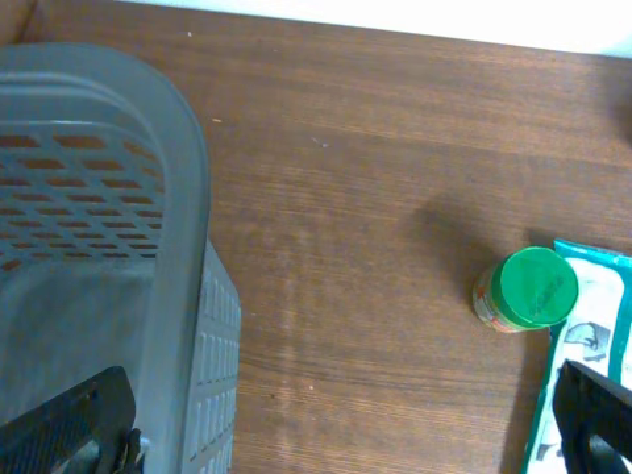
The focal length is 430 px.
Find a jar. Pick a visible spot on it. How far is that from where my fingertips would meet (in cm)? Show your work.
Where the fingertips would meet: at (342, 389), depth ≈ 9.5 cm
Jar: at (527, 287), depth ≈ 35.4 cm
Ahead = object depth − fingertip depth = 35.4 − 9.5 = 25.9 cm
Right of the fingertips ≈ 15.1 cm
Down from the fingertips ≈ 0.8 cm
Straight-line distance = √(ahead² + right² + down²) = √(25.9² + 15.1² + 0.8²) = 30.0 cm
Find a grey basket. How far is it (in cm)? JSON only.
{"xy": [77, 285], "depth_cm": 41.3}
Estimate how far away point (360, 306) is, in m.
0.431
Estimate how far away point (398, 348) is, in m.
0.419
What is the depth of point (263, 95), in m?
0.501
